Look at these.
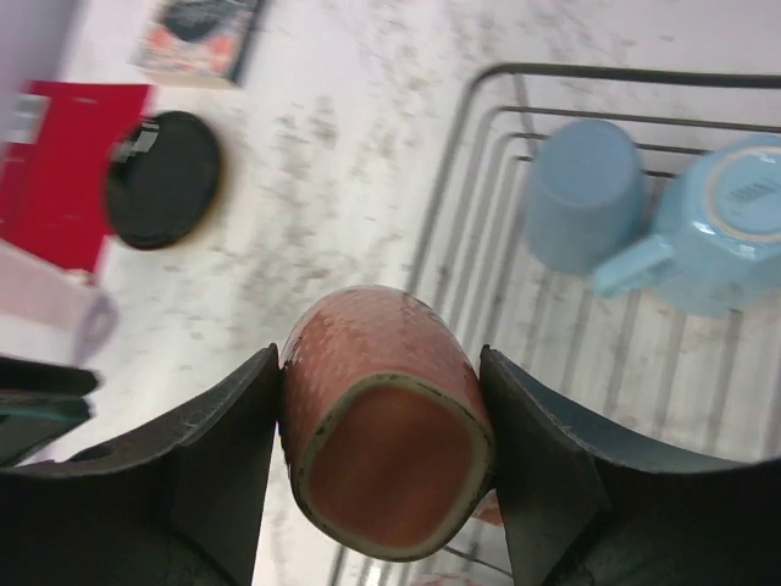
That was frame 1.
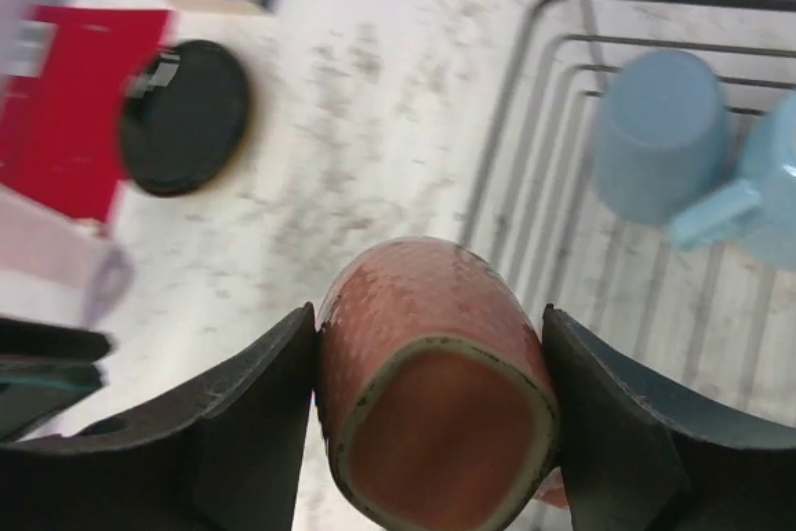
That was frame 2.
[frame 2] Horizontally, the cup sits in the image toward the right.
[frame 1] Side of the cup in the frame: right.
